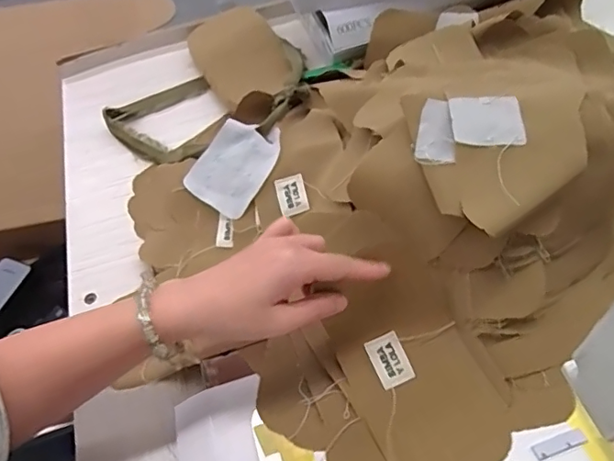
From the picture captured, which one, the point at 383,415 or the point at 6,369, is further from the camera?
the point at 383,415

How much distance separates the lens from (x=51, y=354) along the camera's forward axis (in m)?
0.36

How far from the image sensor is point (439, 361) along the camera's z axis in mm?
416

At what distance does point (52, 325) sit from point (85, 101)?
405 mm

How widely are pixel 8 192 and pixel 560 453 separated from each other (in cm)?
77.7

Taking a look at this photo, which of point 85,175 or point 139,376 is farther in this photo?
point 85,175

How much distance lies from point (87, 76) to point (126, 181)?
0.708 ft

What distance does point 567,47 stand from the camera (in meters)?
0.57

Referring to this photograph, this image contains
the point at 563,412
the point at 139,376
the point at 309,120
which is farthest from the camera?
the point at 309,120

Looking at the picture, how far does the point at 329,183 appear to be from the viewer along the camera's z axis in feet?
1.64

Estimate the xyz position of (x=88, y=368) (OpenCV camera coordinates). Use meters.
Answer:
(-0.150, 0.095, 0.362)

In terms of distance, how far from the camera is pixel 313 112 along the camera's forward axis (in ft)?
1.86

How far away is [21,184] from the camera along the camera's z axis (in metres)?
0.79

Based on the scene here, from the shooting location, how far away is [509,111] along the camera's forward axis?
1.329 feet

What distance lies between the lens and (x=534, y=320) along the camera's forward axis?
415mm

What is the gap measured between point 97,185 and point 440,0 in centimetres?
46.0

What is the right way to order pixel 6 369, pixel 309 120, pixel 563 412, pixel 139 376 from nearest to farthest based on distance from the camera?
pixel 6 369 → pixel 563 412 → pixel 139 376 → pixel 309 120

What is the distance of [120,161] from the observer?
0.62 m

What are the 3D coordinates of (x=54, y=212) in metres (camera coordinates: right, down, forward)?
(-0.385, -0.027, 0.803)

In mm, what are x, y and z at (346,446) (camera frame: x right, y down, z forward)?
(30, 162, 397)

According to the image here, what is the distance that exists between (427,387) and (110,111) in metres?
0.48

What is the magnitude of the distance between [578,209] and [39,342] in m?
0.41

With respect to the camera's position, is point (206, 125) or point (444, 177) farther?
point (206, 125)
